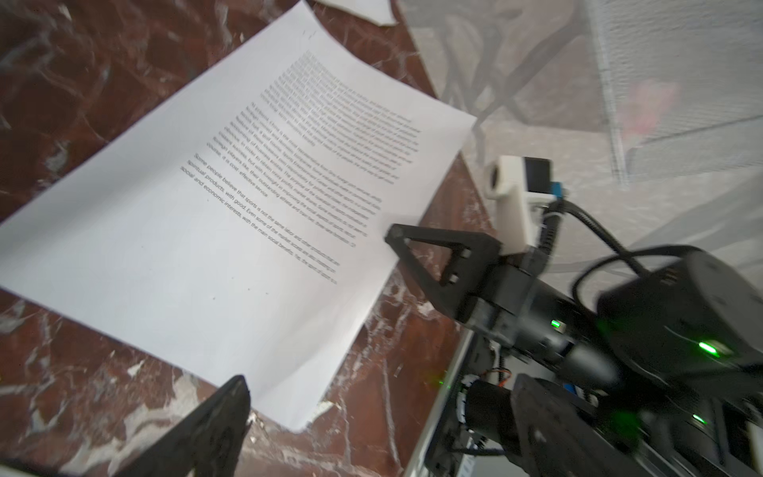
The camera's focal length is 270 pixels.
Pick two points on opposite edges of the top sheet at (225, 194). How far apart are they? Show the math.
Actual span ≈ 30.9 cm
Opposite edges: (141, 348), (319, 24)
Span in pixels = sqrt((319 - 141)^2 + (348 - 24)^2) = 370 px
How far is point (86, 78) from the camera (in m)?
0.164
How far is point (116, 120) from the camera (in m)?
0.172
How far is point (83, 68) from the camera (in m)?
0.164
